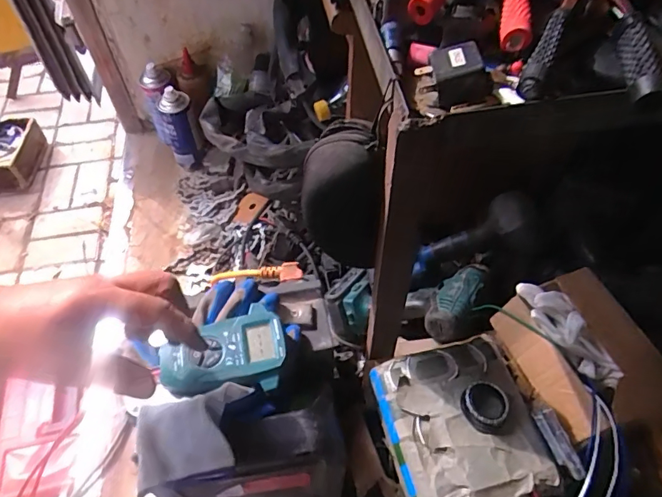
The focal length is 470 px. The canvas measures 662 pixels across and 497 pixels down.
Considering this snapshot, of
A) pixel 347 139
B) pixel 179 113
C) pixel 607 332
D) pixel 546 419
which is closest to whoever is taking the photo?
pixel 347 139

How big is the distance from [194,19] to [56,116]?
0.951 meters

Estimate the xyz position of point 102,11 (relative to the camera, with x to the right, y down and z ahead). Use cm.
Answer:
(-42.5, -44.1, 87.3)

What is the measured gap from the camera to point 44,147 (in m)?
1.429

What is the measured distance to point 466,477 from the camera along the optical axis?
0.406 metres

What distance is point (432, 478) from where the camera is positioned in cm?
41.0

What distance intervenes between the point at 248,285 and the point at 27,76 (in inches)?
66.46

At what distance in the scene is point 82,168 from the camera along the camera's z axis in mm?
1416

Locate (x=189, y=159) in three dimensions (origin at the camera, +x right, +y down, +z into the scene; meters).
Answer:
(-0.298, -0.186, 0.993)

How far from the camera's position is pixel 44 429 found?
32.38 inches

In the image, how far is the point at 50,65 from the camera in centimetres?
107.4

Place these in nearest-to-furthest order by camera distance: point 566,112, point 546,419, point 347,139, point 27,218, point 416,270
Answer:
point 566,112, point 347,139, point 546,419, point 416,270, point 27,218

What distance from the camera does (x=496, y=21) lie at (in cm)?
32.9

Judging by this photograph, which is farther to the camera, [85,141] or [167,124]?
[85,141]

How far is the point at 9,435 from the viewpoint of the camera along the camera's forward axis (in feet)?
2.661

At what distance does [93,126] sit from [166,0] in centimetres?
83.5

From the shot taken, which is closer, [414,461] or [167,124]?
[414,461]

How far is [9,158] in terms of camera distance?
135.0cm

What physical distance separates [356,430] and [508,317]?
20.0 cm

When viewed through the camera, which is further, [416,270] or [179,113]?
[179,113]

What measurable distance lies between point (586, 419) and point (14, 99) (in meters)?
1.918

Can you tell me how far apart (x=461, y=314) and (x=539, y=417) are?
16.3 cm

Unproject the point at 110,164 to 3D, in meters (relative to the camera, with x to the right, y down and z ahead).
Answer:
(-0.665, -0.254, 1.416)
